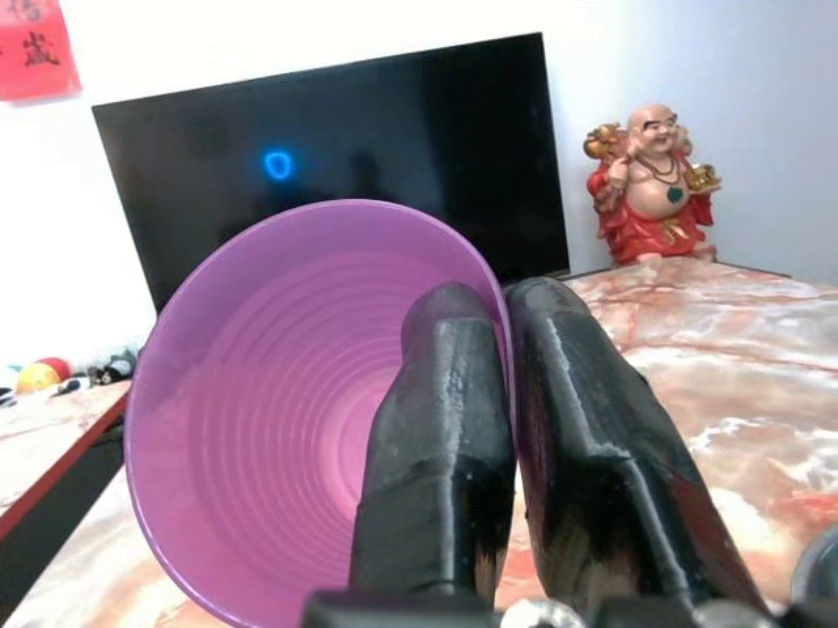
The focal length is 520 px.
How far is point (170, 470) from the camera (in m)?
0.10
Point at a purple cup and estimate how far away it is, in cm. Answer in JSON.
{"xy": [271, 359], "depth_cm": 12.6}
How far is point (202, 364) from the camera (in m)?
0.11
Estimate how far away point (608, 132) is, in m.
1.36
